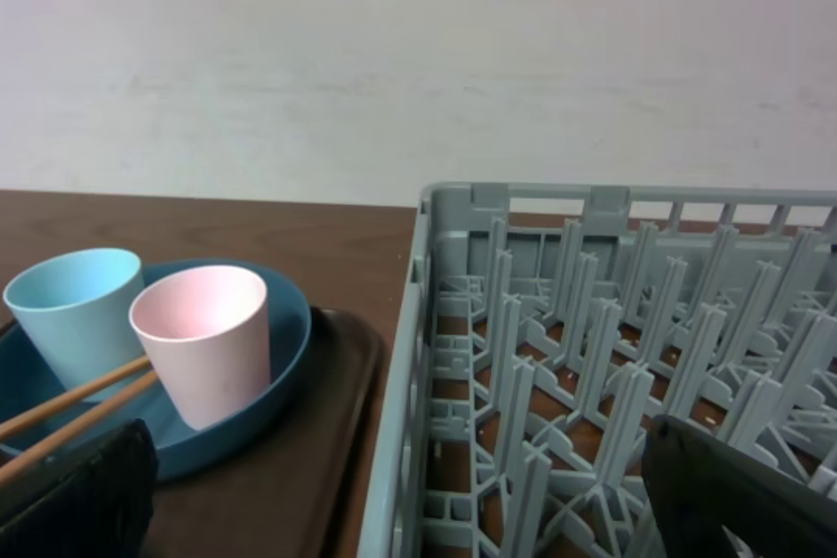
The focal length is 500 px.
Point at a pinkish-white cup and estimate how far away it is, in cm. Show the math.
Pixel: (200, 310)
Opposite edges: (181, 271), (249, 402)
Size in the image = sqrt((249 - 181)^2 + (402 - 271)^2) = 148 px
Real size ≈ 9.0 cm
Depth = focal length * real size / size in the image = 500 * 9.0 / 148 = 30.4 cm
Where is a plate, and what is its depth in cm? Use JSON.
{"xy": [14, 382], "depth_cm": 30.9}
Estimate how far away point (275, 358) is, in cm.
34.3
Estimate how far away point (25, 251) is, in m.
0.530
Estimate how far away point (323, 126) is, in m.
0.569
